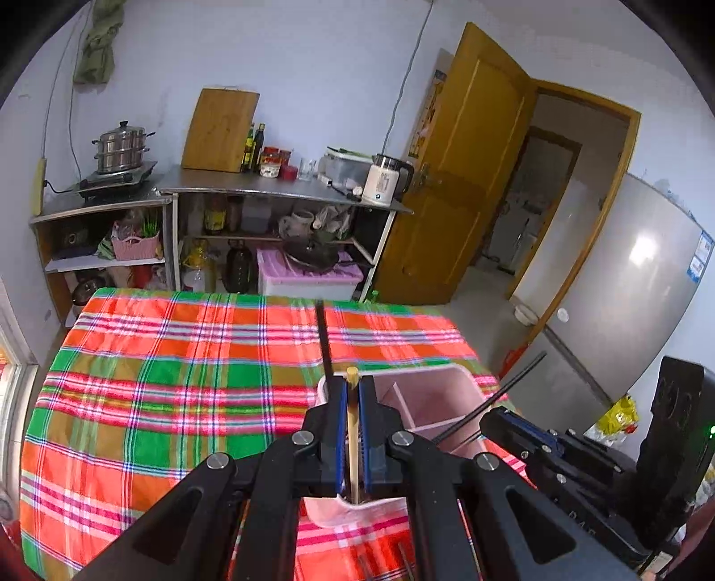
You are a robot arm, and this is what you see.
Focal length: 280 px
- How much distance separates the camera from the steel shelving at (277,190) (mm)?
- 1032 mm.
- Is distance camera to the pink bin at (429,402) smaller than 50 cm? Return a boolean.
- True
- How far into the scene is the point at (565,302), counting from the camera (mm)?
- 878 mm.
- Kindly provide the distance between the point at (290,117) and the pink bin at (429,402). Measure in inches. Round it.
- 59 in.
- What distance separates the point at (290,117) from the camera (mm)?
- 1163 mm.
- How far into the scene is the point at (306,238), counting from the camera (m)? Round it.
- 1.42 m.
